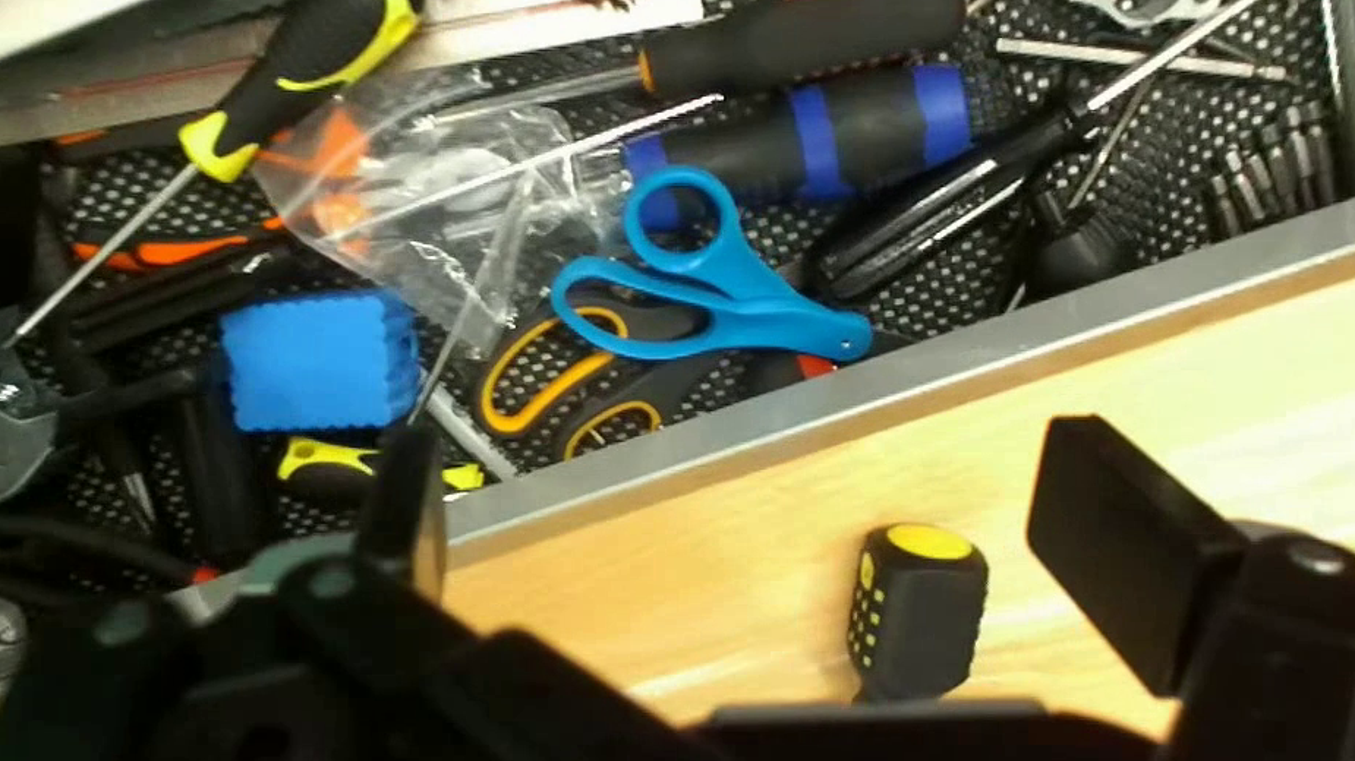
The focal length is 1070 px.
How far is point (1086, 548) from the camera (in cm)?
13.9
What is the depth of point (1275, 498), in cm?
35.1
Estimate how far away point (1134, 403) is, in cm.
34.8
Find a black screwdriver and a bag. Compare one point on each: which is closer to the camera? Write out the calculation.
Black screwdriver: at (919, 613), depth ≈ 32.3 cm
Bag: at (444, 239), depth ≈ 41.9 cm
Depths: 32.3 < 41.9
Closer to the camera: black screwdriver
